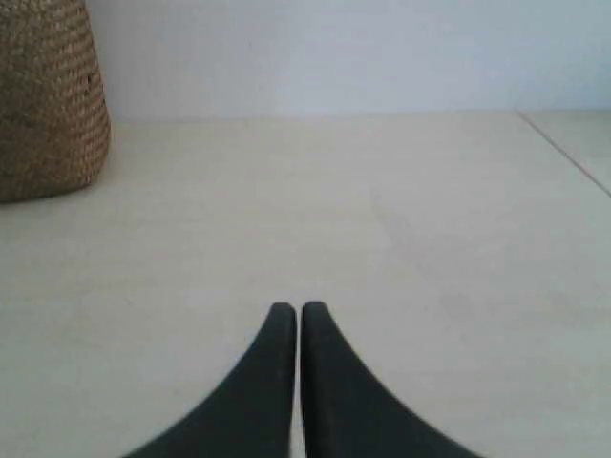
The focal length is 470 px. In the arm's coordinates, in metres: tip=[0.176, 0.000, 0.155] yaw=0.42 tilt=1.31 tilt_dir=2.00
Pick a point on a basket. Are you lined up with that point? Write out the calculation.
Basket: pixel (49, 96)
Going straight down, the gripper lands: below the image
Error right in the image: about -0.243 m
Error up in the image: about 0.356 m
Image right, in the arm's axes = (cos(yaw), sin(yaw)) = (cos(0.42), sin(0.42)) = (0.913, 0.408)
Image up, in the arm's axes = (-sin(yaw), cos(yaw)) = (-0.408, 0.913)
Move = error right * image right + error up * image up = -0.243 * (0.913, 0.408) + 0.356 * (-0.408, 0.913) = (-0.367, 0.226) m
Goal = tip + move = (0.176, 0.000) + (-0.367, 0.226) = (-0.191, 0.226) m
Distance to move = sqrt((-0.367)^2 + 0.226^2) = 0.431 m
Lined up (within 0.02 m)? 0.431 >= 0.02, so no
